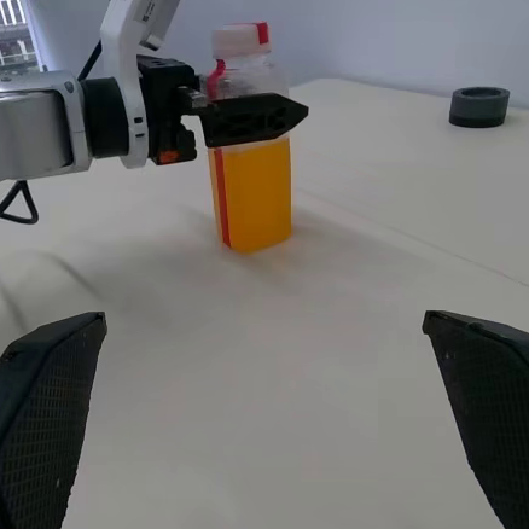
How wide must the gripper open to fit around the white cap? [m] Answer in a sentence.
That'd be about 0.020 m.
How long is the white cap? [m] Tell me briefly.
close to 0.039 m
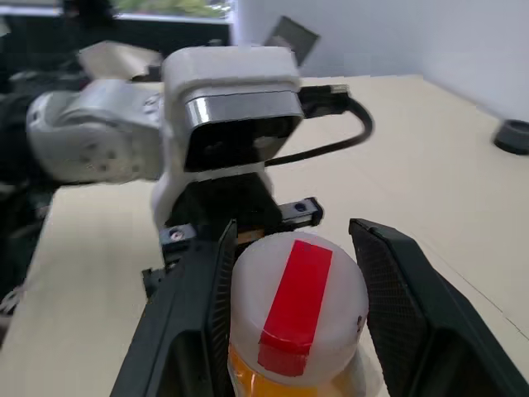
How wide must the gripper open to fit around the red label strip? [m] Answer in a sentence.
That'd be about 0.011 m.
How long is the red label strip? [m] Tell me briefly.
close to 0.034 m
